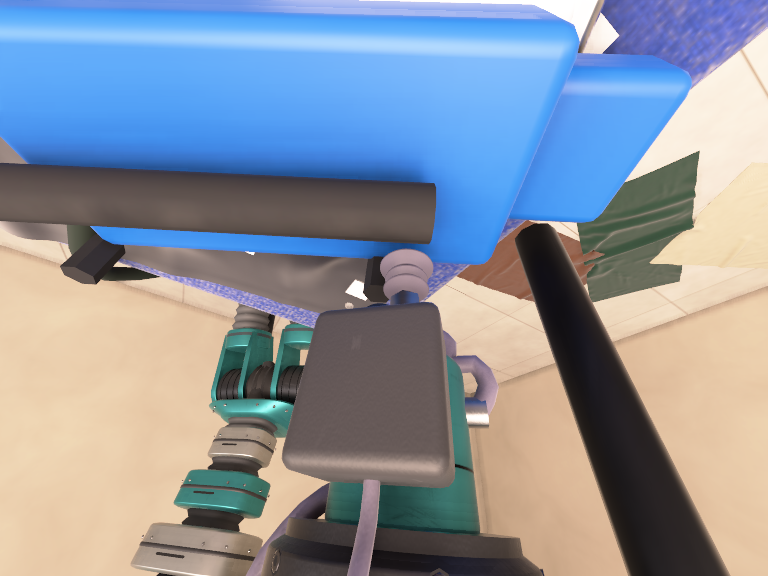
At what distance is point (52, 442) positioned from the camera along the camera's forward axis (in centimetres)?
129.4

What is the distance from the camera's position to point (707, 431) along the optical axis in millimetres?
1406

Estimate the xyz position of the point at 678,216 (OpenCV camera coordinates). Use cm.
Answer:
(120.0, -29.1, 114.4)

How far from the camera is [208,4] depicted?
9.3 centimetres

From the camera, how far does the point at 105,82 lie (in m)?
0.096

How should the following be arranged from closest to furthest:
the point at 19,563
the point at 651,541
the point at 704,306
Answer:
1. the point at 651,541
2. the point at 19,563
3. the point at 704,306

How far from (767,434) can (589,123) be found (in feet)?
6.936

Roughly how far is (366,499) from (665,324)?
7.832 feet

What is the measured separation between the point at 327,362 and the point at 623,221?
5.066 feet

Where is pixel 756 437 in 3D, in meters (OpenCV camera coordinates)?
(1.693, 0.679, 1.275)

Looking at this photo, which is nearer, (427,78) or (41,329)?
(427,78)

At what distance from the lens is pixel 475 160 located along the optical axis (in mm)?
108

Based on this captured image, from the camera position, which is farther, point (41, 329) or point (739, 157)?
point (41, 329)

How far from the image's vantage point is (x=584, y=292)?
0.205 m

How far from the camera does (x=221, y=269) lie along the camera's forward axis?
0.284 metres

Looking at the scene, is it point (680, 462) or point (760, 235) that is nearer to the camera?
point (760, 235)

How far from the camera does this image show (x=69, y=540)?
3.876 feet

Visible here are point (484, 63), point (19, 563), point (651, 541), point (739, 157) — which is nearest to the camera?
point (484, 63)

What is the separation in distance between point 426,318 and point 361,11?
9.7 centimetres

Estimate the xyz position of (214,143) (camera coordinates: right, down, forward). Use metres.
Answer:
(-0.066, -0.056, 0.109)

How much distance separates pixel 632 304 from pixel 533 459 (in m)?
1.301

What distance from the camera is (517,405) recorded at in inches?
92.12

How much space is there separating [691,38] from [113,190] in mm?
256
